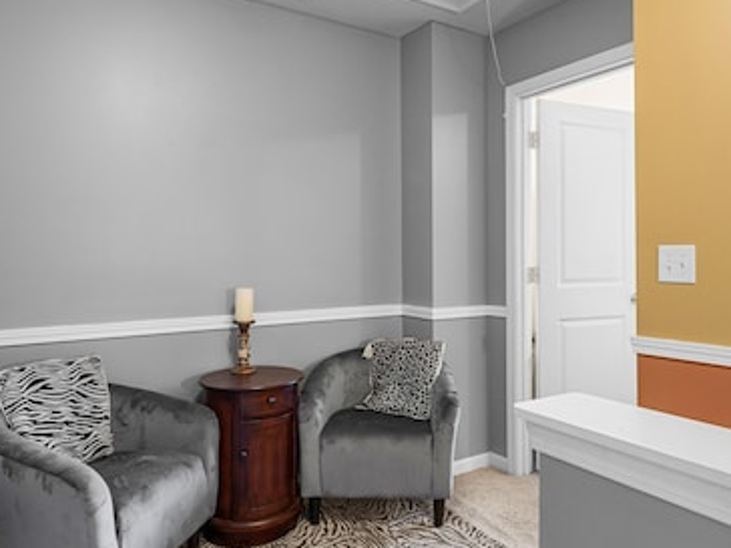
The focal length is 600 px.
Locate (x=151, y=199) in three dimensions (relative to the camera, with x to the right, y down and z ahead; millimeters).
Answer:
(-975, -345, 2837)

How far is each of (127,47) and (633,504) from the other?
2753mm

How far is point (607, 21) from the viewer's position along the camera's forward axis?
2754 millimetres

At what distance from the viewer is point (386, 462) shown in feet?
8.95

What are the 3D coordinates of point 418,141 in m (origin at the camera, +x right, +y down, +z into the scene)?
(0.31, -0.76, 3.42)

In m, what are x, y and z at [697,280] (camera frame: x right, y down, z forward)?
(1.12, 0.02, 1.95)

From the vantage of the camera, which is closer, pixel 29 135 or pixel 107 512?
pixel 107 512

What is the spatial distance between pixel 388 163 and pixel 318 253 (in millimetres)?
709

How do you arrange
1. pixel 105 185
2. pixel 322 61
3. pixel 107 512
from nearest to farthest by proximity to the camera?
pixel 107 512 < pixel 105 185 < pixel 322 61

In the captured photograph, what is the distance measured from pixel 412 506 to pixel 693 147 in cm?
204

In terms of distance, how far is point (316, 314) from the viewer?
3273 mm

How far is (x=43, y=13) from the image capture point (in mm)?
2603

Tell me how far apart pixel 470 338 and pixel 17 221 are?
2324mm

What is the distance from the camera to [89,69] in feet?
8.85

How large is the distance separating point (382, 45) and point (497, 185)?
1.07m

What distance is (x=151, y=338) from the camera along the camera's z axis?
2849 millimetres

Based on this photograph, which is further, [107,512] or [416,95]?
[416,95]

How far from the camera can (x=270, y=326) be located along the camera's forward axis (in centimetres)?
314

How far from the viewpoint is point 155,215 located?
9.34ft

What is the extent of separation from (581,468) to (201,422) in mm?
1798

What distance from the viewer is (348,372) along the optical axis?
3167mm

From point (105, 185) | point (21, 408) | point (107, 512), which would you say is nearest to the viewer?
point (107, 512)

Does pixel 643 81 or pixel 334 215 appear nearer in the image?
pixel 643 81
